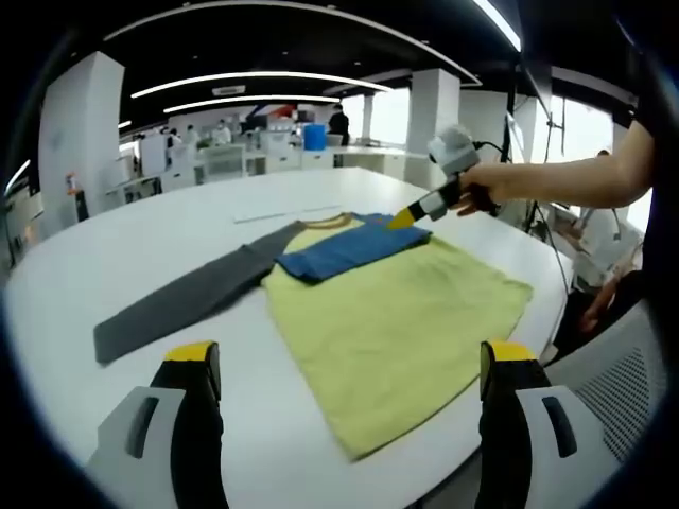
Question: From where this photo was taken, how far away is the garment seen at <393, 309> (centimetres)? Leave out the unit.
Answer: 26.8

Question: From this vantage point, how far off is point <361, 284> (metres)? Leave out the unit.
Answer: 0.308

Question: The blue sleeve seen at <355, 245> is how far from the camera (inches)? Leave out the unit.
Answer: 15.6

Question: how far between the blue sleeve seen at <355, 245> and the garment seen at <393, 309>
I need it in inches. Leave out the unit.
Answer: 6.2

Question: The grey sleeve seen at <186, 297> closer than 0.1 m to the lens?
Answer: Nope

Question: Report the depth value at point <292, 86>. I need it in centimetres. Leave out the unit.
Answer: 518.2

